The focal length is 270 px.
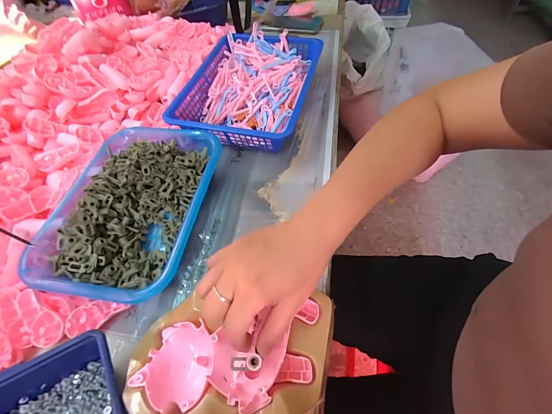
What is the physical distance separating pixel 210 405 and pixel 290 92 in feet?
1.493

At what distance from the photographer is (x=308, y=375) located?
0.836 feet

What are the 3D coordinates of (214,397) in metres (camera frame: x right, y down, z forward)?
(-0.052, 0.161, 0.233)

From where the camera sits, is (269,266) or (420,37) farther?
(420,37)

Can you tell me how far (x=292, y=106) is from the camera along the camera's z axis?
47.8cm

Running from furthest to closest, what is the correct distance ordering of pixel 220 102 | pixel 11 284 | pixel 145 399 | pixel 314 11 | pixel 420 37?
pixel 420 37
pixel 314 11
pixel 220 102
pixel 11 284
pixel 145 399

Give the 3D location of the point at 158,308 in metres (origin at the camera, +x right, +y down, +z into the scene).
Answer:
(-0.141, 0.123, 0.331)

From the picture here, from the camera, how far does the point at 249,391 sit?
0.247 m

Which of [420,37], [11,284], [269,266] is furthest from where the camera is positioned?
[420,37]

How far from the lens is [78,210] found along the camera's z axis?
0.345 m

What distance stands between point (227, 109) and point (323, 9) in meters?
0.466

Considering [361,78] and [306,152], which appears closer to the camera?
[306,152]

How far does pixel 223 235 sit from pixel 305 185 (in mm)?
143

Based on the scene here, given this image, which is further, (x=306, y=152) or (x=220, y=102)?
(x=220, y=102)

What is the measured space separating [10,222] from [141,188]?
15.4 cm

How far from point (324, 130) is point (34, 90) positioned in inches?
18.98

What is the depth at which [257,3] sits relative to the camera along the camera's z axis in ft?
2.540

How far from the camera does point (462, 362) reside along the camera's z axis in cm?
30.4

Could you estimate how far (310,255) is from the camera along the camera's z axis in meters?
0.232

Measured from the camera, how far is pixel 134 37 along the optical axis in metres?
0.619

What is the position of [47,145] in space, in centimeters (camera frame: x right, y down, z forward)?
(-37.4, -10.0, 45.0)

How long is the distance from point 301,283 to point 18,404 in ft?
0.957

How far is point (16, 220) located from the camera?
0.349 m
